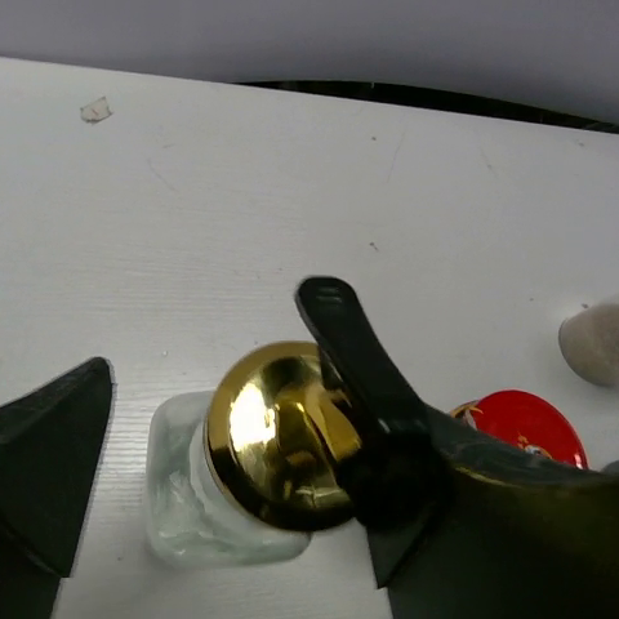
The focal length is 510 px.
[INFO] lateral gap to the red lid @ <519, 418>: Right: 5.4 in
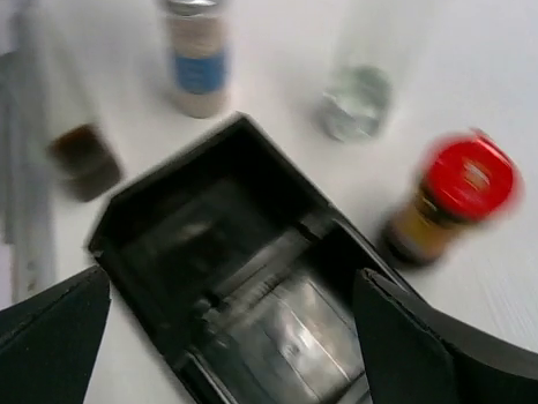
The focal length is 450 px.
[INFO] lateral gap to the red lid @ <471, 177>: Right: 6.4 in
